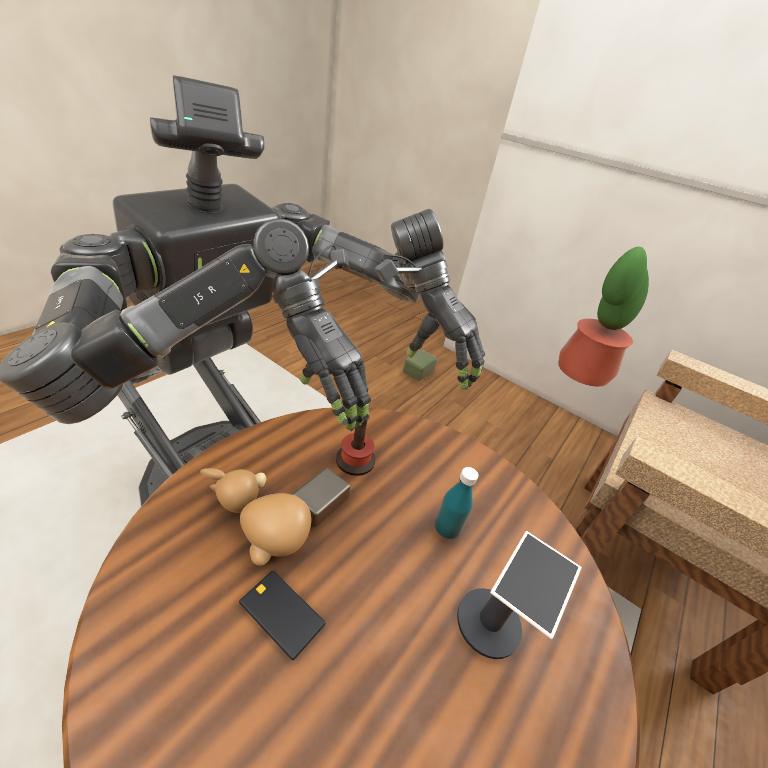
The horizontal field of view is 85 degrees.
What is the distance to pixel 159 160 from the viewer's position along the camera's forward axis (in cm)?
240.1

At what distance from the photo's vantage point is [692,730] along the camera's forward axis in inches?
49.33

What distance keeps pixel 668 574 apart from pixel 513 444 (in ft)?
2.64

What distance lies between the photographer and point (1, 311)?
2155 millimetres

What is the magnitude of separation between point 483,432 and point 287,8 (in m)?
2.82

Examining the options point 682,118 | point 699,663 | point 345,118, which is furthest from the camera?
point 345,118

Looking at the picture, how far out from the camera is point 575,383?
232.1cm

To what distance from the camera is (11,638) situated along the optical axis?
1165mm

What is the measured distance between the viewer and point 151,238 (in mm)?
747

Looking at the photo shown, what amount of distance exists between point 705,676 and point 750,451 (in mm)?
758

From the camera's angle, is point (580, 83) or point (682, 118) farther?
point (580, 83)

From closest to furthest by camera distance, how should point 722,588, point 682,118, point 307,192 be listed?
point 722,588
point 682,118
point 307,192

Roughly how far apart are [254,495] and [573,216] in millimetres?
1943

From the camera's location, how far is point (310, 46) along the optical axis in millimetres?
2795

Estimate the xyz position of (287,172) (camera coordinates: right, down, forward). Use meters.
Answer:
(-0.726, -1.592, 3.129)

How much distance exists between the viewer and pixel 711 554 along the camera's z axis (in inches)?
44.74

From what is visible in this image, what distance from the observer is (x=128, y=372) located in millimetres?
501

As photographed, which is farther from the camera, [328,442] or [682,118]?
[682,118]

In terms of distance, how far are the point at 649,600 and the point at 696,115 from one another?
72.73 inches

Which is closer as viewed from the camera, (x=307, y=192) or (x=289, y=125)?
(x=289, y=125)

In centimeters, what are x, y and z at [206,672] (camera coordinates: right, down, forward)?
(-25.5, 41.5, 59.9)

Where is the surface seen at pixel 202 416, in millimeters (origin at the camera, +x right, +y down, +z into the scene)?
(-843, 151, 1931)

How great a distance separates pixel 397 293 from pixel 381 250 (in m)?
0.11
